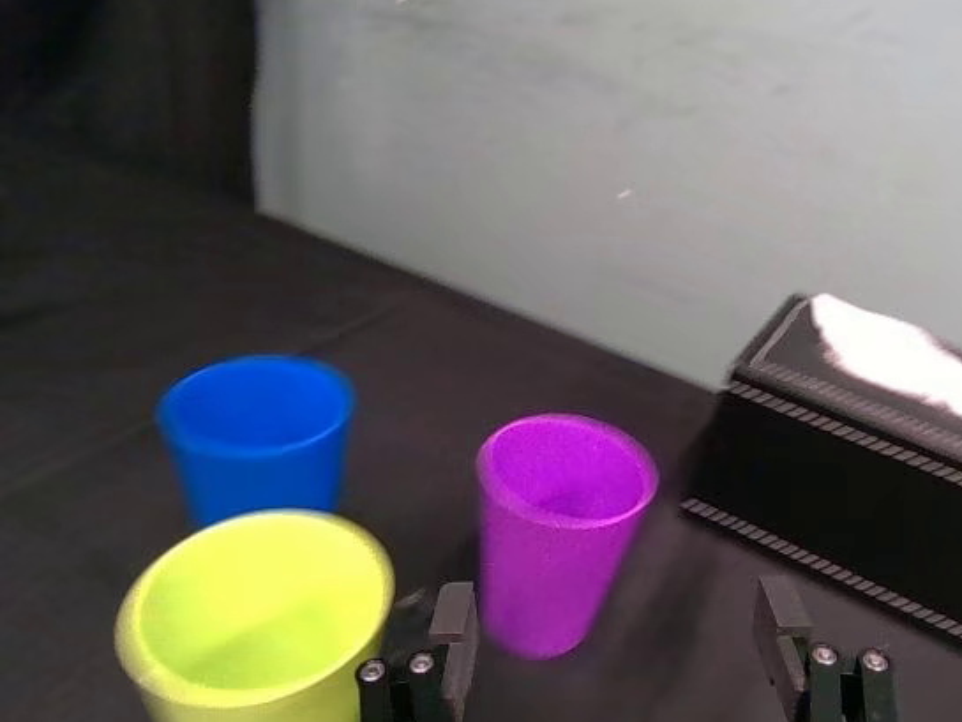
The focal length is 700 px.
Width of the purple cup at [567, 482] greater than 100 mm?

No

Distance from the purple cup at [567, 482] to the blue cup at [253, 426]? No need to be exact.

134 mm

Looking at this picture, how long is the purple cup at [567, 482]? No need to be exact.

94 mm

